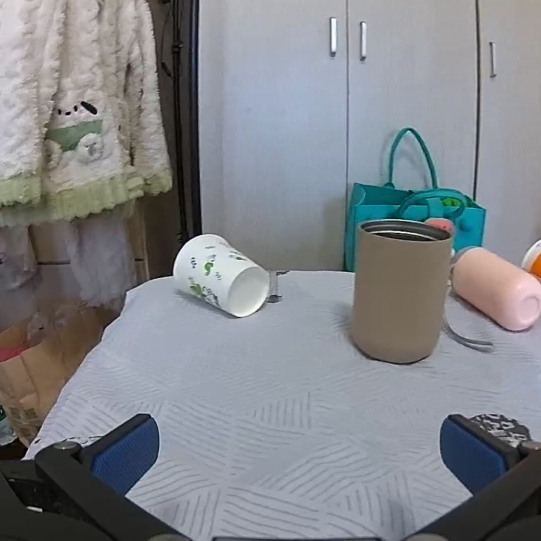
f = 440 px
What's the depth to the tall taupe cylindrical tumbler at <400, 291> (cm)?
Roughly 31.9 centimetres

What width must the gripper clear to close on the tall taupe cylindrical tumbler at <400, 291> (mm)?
Roughly 73 millimetres

